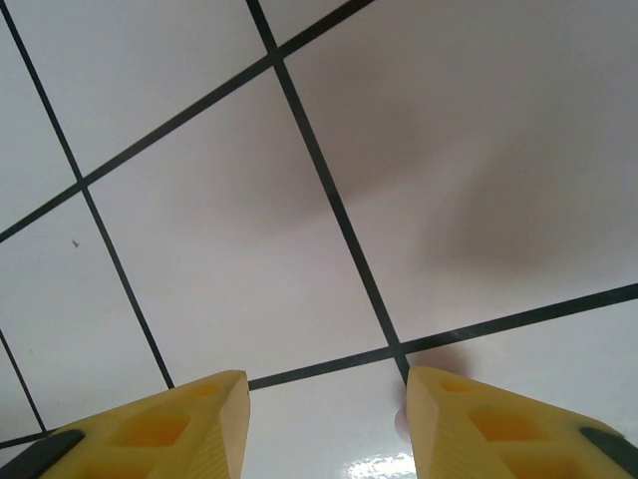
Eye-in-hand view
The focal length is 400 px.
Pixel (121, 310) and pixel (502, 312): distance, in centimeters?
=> Somewhere around 15.0 centimeters.
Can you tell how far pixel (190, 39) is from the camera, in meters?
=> Pixel (190, 39) sits about 0.132 meters away.
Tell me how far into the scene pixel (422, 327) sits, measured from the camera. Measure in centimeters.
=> The camera is 12.2 centimeters from pixel (422, 327).
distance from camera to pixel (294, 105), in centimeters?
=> That's 12.4 centimeters.
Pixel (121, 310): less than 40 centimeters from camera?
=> yes
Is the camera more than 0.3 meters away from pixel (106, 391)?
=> no
